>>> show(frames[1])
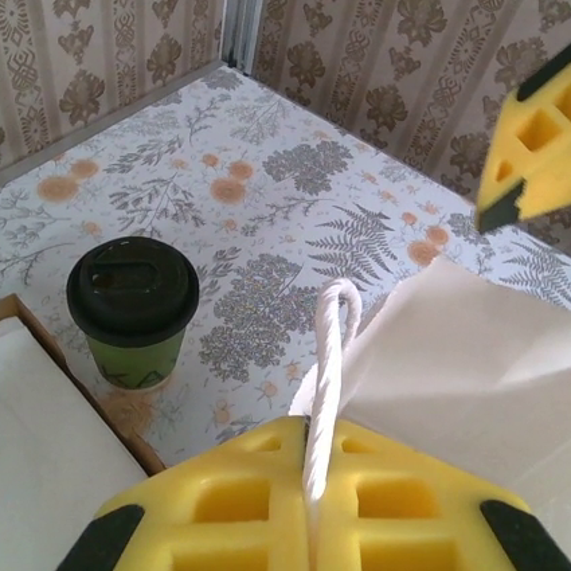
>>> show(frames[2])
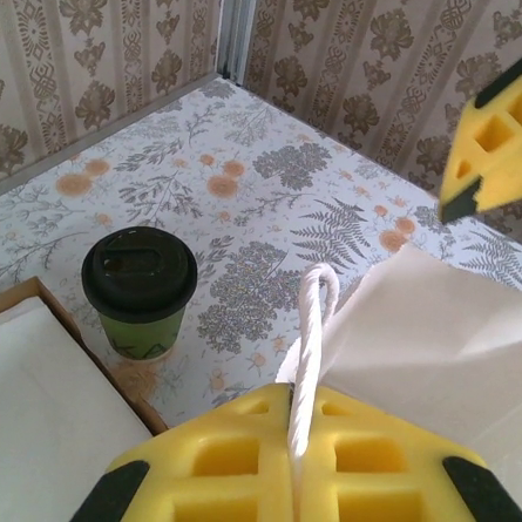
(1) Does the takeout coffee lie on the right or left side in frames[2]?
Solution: left
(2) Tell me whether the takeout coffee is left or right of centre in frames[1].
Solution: left
